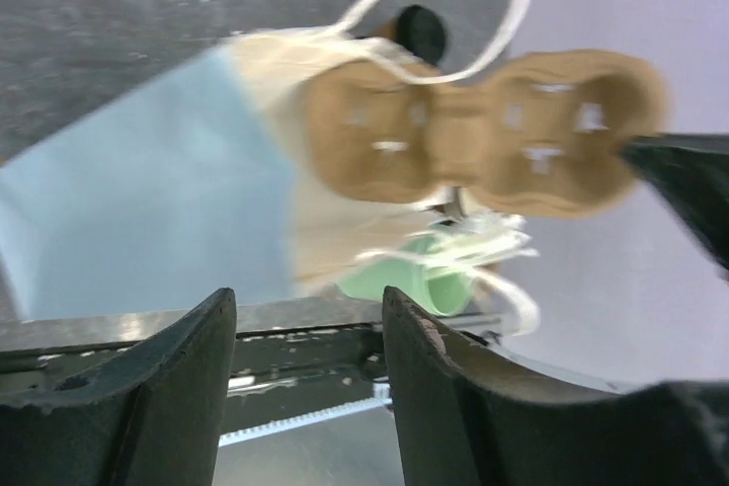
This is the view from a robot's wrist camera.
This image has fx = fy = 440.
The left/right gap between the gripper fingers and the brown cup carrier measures 0.130 m to the right.
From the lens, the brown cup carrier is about 0.272 m away.
